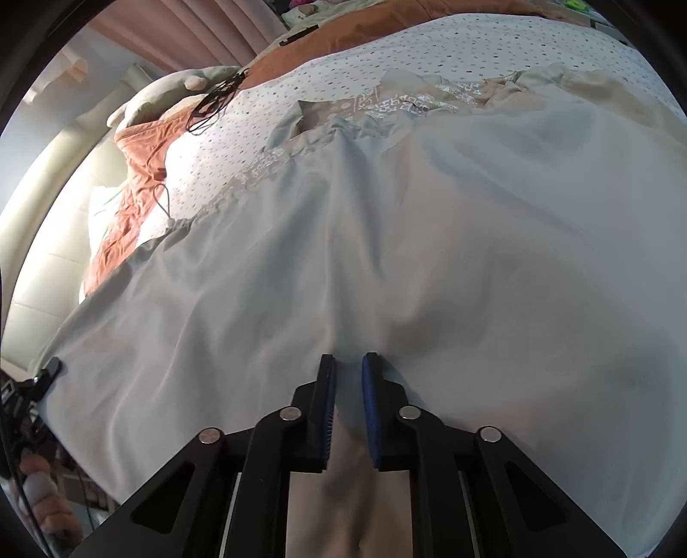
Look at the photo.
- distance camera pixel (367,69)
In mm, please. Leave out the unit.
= 318
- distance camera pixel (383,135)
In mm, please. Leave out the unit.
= 188
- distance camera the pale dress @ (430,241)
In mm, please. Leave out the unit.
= 119
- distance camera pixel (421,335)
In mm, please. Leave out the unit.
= 103
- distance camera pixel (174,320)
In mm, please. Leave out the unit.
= 179
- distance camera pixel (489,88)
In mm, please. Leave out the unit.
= 157
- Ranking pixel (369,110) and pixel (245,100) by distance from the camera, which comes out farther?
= pixel (245,100)
